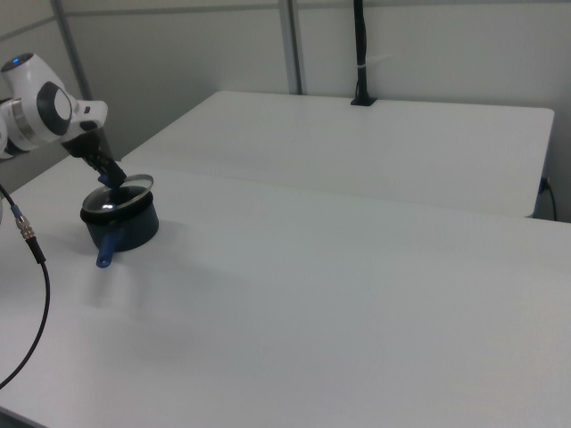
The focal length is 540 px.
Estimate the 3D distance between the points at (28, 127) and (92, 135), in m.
0.19
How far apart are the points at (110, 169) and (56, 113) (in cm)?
21.5
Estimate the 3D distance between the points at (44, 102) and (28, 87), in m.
0.04
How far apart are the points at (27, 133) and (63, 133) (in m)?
0.06
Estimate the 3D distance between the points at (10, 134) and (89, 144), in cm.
35.1
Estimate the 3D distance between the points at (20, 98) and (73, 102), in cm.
13.2
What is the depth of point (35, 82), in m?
1.00
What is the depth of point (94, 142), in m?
1.16
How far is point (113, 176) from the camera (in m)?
1.20
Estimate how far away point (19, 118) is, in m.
0.97
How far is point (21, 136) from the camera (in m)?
0.98
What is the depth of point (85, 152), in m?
1.16
